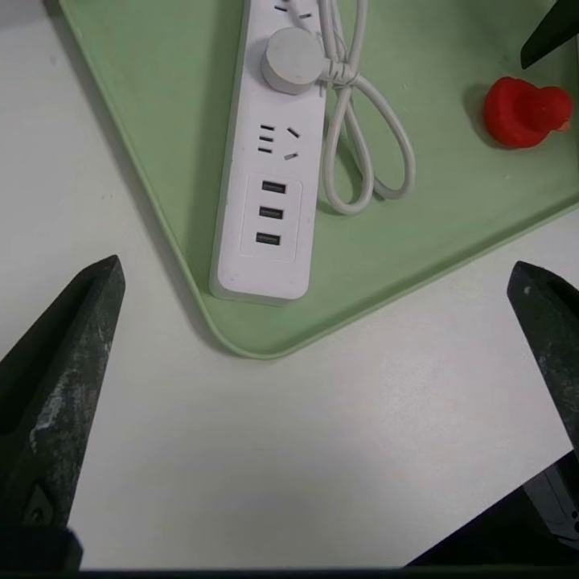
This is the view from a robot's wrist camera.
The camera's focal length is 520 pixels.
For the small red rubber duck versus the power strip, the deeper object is the small red rubber duck.
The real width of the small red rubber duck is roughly two inches.
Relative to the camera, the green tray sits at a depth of twelve inches.
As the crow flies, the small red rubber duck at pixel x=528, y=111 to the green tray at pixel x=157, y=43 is nine inches.
